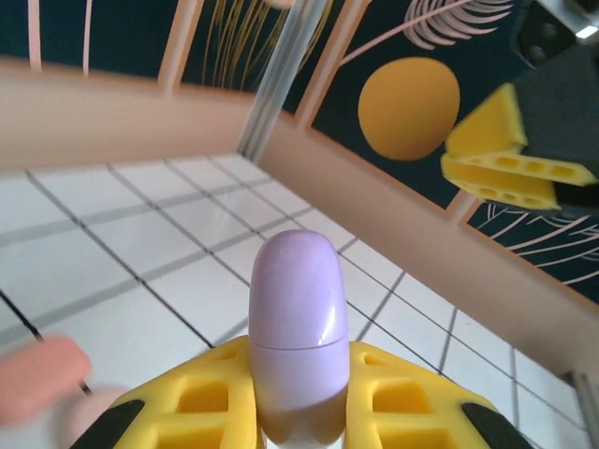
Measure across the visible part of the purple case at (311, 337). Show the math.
Physical span ~ 2.0 cm
Opposite edges: (249, 341), (348, 335)
Span in pixels = sqrt((348 - 249)**2 + (341 - 335)**2) = 99 px
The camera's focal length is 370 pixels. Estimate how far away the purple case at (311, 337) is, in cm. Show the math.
Depth = focal length * physical span / span in pixels = 370 * 2.0 / 99 = 7.5 cm
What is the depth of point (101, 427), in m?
0.060
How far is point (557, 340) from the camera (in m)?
0.617
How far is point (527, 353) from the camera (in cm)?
64.0
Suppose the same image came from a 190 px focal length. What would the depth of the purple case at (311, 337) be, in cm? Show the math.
Depth = focal length * physical span / span in pixels = 190 * 2.0 / 99 = 3.8 cm
